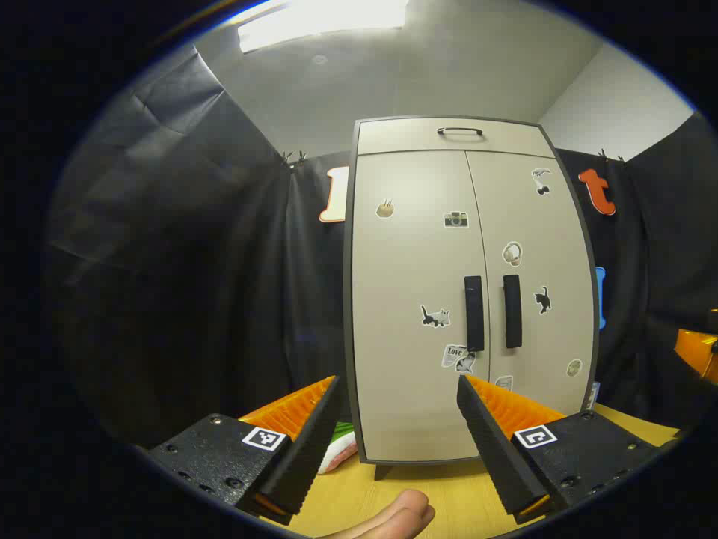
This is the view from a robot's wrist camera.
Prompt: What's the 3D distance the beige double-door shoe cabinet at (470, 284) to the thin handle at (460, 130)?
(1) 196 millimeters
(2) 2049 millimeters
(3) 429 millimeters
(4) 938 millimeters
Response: (3) 429 millimeters

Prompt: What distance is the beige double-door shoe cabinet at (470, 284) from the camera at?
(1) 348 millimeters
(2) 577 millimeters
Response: (1) 348 millimeters

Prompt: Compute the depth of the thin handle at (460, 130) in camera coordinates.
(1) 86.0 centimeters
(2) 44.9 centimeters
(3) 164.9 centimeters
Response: (2) 44.9 centimeters

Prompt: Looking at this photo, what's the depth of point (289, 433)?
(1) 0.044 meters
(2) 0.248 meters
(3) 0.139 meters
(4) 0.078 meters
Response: (4) 0.078 meters

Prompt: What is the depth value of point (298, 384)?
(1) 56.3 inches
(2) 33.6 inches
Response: (2) 33.6 inches

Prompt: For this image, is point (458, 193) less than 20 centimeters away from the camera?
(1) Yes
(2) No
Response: (2) No

